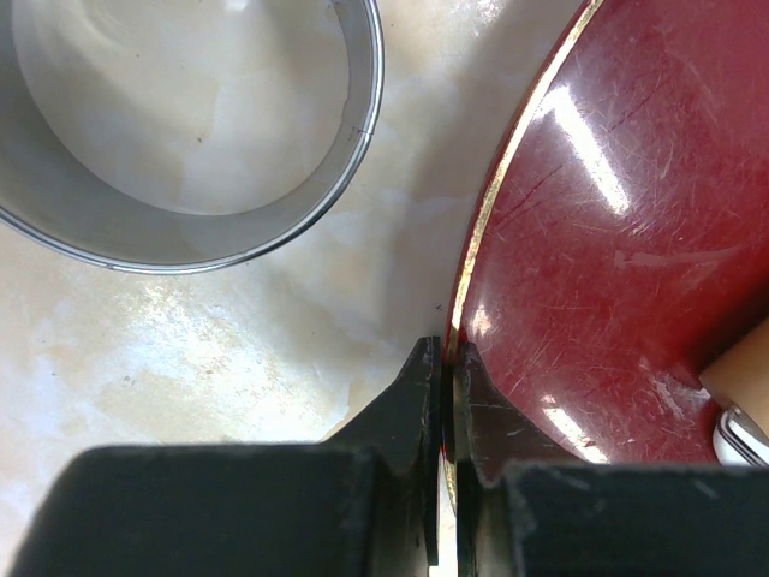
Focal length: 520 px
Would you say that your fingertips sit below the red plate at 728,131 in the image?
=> Yes.
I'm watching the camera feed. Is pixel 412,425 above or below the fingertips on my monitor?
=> Below.
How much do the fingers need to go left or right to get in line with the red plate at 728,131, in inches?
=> Right 3.1 in.
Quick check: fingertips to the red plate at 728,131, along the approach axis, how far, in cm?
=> 4.6 cm.
